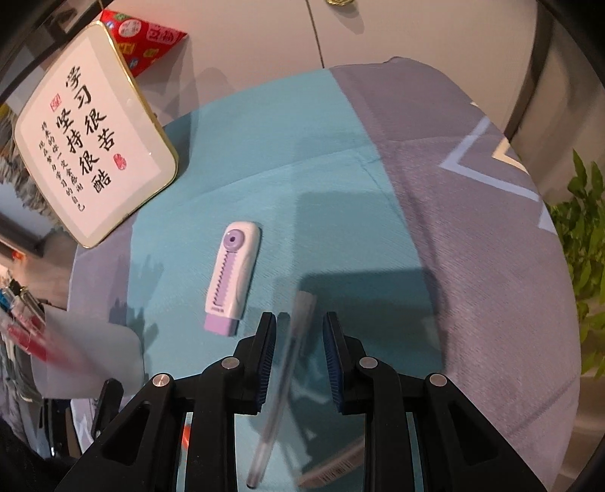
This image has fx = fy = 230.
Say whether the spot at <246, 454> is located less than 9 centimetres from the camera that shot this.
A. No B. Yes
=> A. No
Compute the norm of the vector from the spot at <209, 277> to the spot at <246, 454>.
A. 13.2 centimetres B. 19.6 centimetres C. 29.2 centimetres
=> A. 13.2 centimetres
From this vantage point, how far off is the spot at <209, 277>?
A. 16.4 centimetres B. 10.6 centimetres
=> A. 16.4 centimetres
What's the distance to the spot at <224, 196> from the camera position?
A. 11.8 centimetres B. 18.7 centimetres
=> B. 18.7 centimetres
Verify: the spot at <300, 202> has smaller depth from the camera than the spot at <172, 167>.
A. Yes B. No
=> A. Yes
